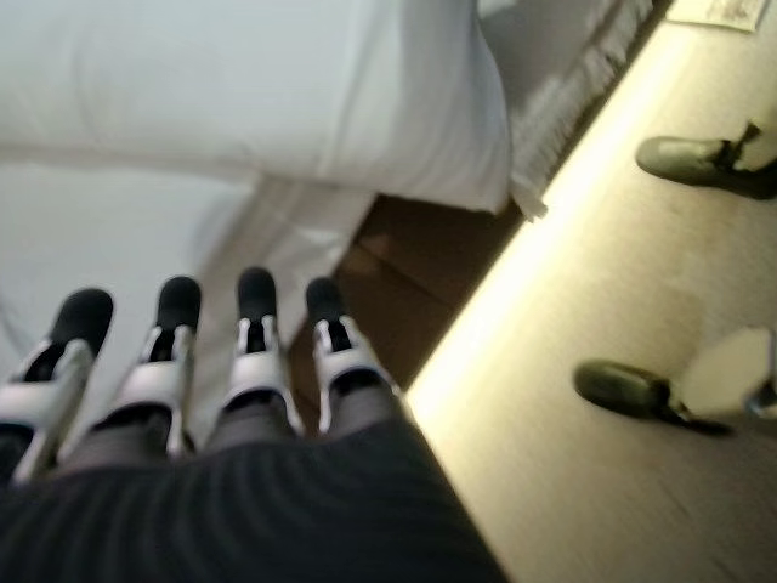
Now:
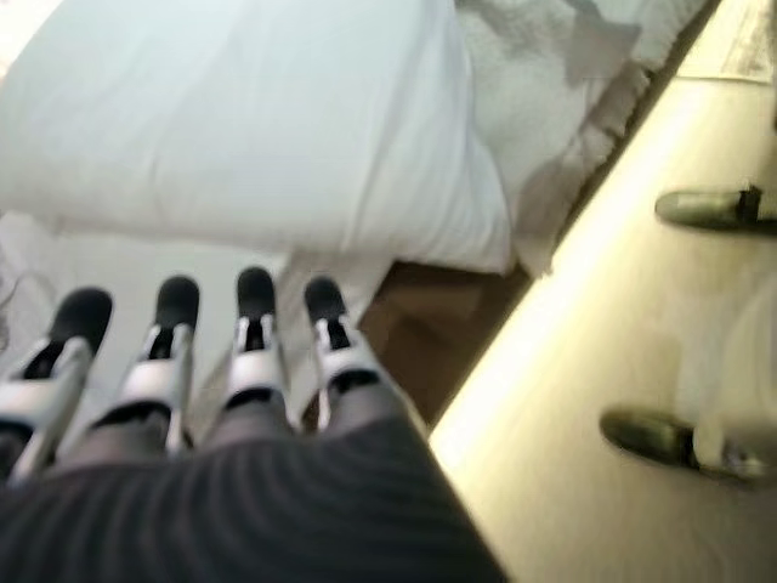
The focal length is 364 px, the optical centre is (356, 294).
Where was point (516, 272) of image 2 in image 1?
[506, 213]
